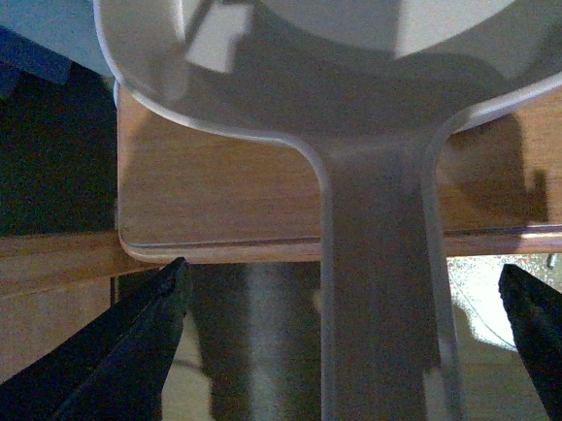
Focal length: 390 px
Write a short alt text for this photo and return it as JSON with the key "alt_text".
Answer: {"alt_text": "A pale, wide-rimmed object with a long handle in front of a brown wooden surface, with dark gripper fingers at the lower edges"}
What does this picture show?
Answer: A smooth, pale grey or beige object that narrows from a wide, shallow top into a long handle is seen close up over brown wood, with black gripper fingers on either side.
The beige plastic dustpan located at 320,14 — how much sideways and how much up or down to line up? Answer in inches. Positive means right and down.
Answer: [-0.1, -2.0]
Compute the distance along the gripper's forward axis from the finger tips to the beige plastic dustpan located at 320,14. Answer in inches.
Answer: 4.9
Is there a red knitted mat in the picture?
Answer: No, there isn't one.
